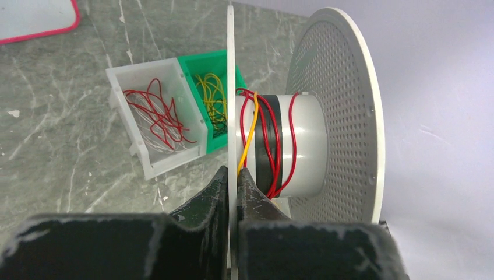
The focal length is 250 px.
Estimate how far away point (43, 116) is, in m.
0.388
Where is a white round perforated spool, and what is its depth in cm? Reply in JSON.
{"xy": [331, 72], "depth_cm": 15.5}
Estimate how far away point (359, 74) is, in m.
0.123
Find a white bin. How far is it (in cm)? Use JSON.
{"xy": [131, 77], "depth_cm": 41.4}
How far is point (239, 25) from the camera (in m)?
0.653
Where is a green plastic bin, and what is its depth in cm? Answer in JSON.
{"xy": [208, 62], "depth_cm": 50.3}
